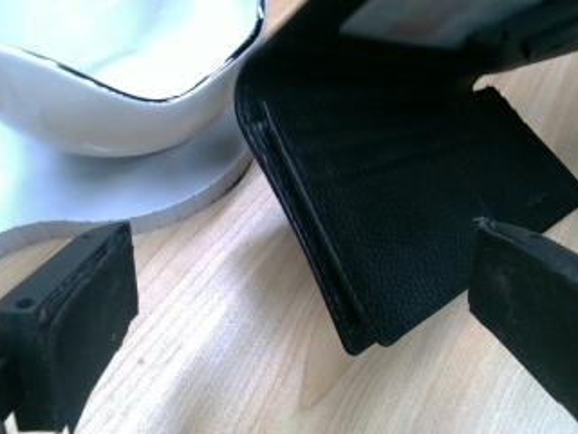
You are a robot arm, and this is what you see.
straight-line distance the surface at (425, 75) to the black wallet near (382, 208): 7 centimetres
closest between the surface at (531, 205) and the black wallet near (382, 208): The black wallet near (382, 208)
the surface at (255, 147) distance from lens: 13 centimetres
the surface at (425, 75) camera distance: 18 centimetres
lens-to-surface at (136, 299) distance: 10 centimetres
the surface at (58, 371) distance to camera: 6 centimetres
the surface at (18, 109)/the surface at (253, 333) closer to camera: The surface at (18, 109)
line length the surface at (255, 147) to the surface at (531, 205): 15 centimetres
